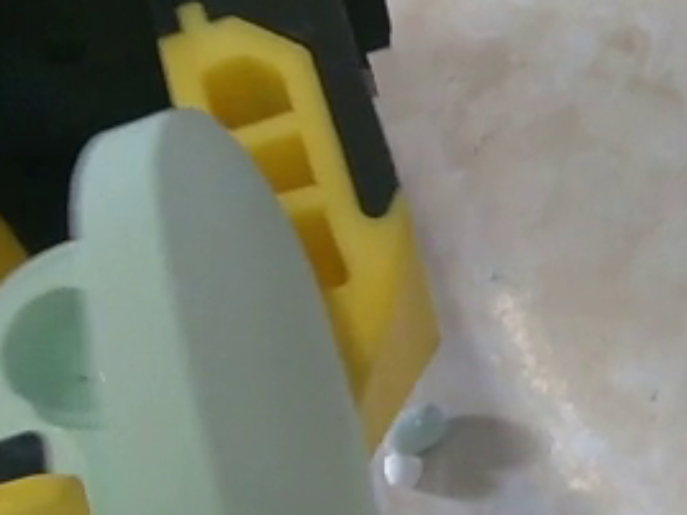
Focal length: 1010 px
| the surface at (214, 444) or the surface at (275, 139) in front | the surface at (214, 444) |
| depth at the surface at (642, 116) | 14.5 inches |
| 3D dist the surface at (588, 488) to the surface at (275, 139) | 8.7 inches |
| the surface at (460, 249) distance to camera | 14.5 inches |
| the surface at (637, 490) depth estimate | 12.2 inches |
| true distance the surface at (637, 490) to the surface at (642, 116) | 5.4 inches |
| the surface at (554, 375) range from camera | 13.1 inches |
